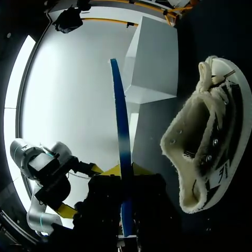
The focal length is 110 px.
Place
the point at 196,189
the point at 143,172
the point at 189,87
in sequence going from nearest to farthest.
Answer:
the point at 143,172
the point at 196,189
the point at 189,87

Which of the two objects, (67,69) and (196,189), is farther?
(67,69)

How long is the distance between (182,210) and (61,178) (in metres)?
0.283

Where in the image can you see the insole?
(120,131)

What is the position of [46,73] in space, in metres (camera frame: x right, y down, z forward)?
(-1.238, -0.807, 1.260)

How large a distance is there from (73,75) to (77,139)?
926mm

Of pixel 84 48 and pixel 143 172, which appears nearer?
pixel 143 172

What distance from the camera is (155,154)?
385mm

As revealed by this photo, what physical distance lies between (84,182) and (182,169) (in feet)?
5.639

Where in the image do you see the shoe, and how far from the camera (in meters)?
[206,152], 0.082 meters

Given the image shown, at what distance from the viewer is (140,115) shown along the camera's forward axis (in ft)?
2.105

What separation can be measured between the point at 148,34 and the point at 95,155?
155.9cm

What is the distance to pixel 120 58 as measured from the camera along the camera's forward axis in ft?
4.609

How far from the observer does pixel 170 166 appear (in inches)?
11.13

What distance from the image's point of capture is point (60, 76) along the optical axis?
1311 millimetres

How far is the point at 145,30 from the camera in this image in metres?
0.253

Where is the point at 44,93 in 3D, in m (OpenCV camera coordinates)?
(-1.237, -0.482, 1.290)

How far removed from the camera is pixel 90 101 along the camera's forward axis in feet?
4.697

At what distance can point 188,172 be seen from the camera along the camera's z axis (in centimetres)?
16.1
